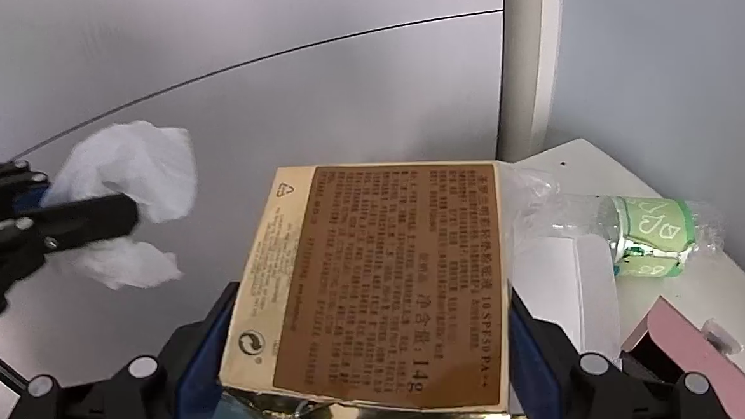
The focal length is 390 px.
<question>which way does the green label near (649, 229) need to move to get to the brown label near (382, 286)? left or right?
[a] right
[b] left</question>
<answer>b</answer>
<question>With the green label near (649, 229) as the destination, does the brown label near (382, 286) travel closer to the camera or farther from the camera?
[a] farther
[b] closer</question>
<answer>a</answer>
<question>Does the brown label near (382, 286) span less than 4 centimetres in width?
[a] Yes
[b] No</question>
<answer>b</answer>
